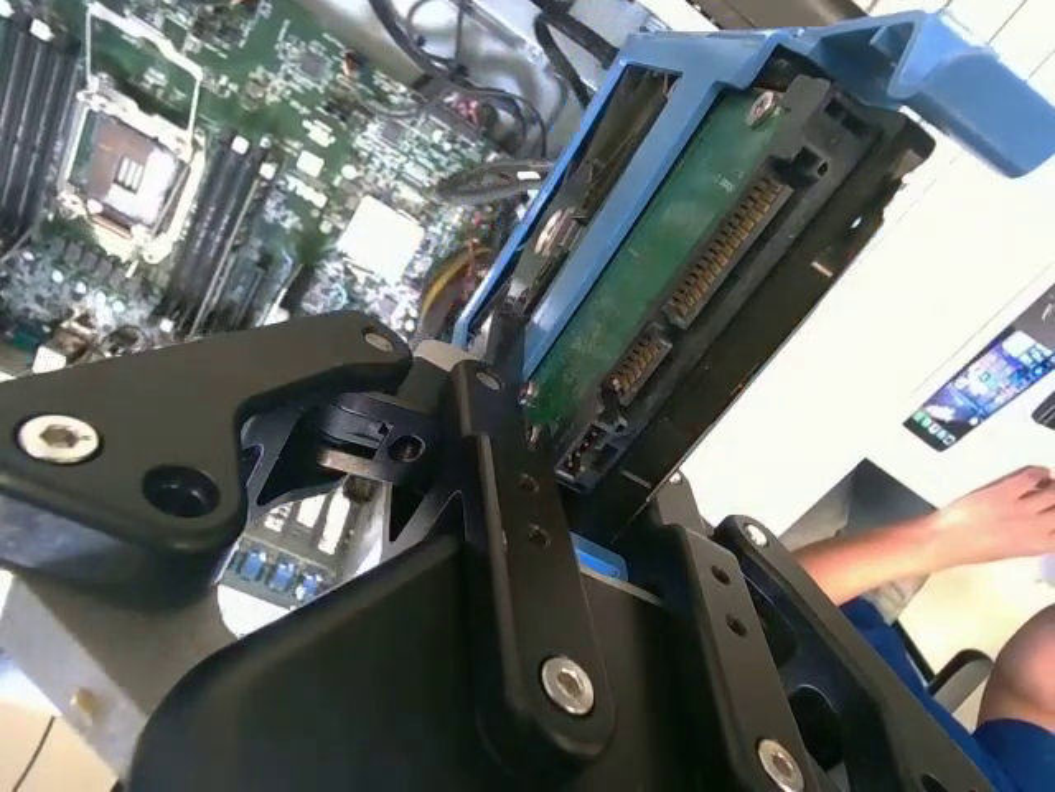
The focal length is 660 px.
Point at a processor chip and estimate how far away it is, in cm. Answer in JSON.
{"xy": [383, 238], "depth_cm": 45.5}
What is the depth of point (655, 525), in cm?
11.3
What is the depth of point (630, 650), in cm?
8.6
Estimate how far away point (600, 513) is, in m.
0.121
